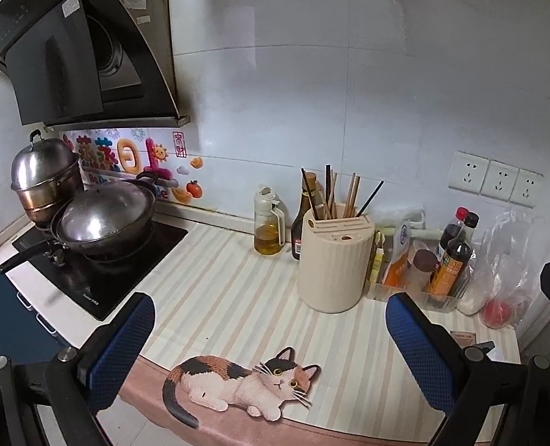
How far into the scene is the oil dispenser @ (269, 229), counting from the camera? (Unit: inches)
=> About 27.8 in.
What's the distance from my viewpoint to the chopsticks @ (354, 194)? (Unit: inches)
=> About 21.4 in.
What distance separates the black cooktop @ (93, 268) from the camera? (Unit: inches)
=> About 26.6 in.
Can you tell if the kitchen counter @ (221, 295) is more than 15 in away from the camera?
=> Yes.
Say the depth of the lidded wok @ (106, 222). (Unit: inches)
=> About 24.9 in.
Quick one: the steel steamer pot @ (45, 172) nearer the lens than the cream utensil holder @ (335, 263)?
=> No.
